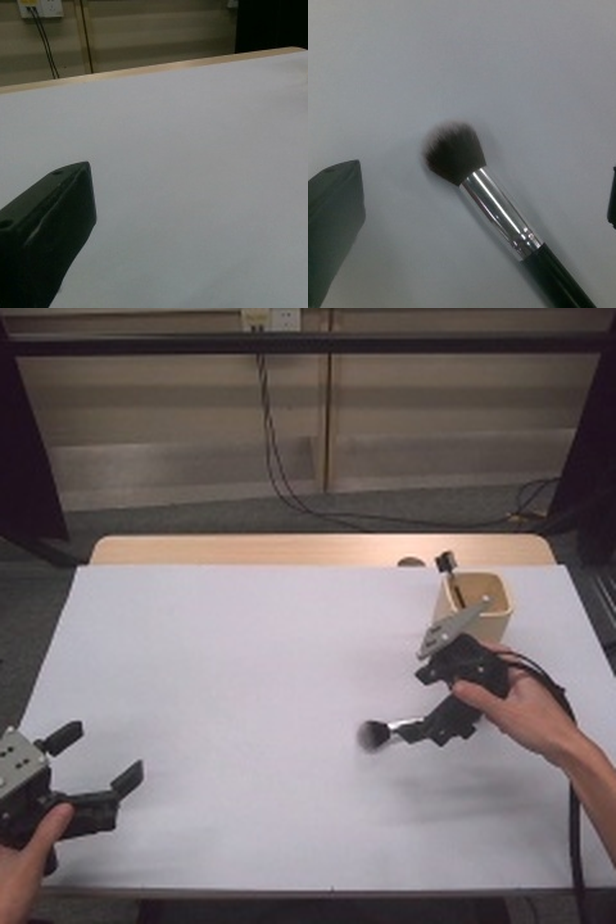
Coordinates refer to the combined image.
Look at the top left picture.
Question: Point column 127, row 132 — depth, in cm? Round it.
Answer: 32cm.

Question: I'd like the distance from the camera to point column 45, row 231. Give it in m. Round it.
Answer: 0.07m.

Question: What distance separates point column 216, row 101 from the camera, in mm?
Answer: 386mm.

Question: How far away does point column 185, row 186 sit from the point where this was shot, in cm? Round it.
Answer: 25cm.

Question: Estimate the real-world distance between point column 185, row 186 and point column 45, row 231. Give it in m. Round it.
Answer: 0.18m.

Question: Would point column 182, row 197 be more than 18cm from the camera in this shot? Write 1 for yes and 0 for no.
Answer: 1

